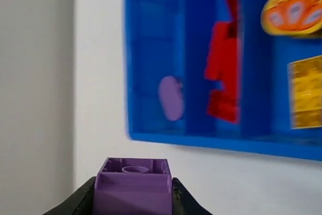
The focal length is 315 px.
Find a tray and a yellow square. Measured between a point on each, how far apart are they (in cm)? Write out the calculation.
Tray: pixel (244, 147), depth ≈ 27.8 cm
Yellow square: pixel (308, 90), depth ≈ 28.5 cm
Difference in the image plane ≈ 8.0 cm
Depth difference = 28.5 - 27.8 = 0.7 cm
Straight-line distance = √(difference in the image plane² + depth difference²) = √(8.0² + 0.7²) = 8.0 cm
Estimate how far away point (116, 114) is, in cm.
62.2
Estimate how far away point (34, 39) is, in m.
0.75
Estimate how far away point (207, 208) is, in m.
0.44
